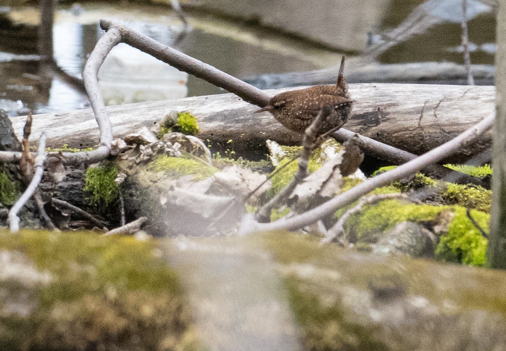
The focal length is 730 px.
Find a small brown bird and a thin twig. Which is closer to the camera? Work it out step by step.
Small brown bird: pixel (311, 105), depth ≈ 78.4 cm
Thin twig: pixel (378, 181), depth ≈ 61.8 cm
Compare the depths: 61.8 < 78.4
Closer: thin twig
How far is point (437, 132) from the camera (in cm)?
97.5
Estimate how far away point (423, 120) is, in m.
0.989
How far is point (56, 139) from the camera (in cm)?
97.3
